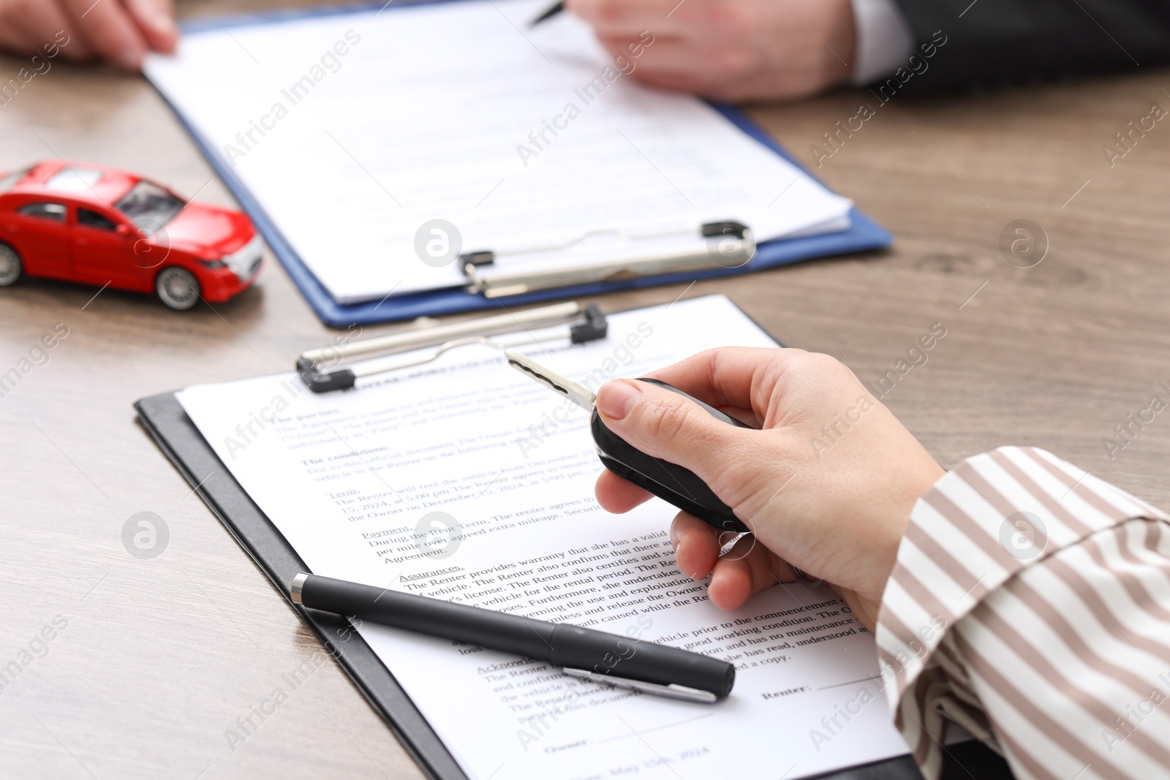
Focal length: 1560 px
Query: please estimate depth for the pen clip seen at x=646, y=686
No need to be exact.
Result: The depth is 43 cm.
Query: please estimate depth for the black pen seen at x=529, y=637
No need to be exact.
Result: The depth is 44 cm.
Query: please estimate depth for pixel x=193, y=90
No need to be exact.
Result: The depth is 74 cm.
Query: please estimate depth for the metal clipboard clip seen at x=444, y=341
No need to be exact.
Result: The depth is 57 cm.
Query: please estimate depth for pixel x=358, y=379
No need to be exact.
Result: The depth is 55 cm.
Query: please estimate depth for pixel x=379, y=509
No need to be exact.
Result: The depth is 49 cm.
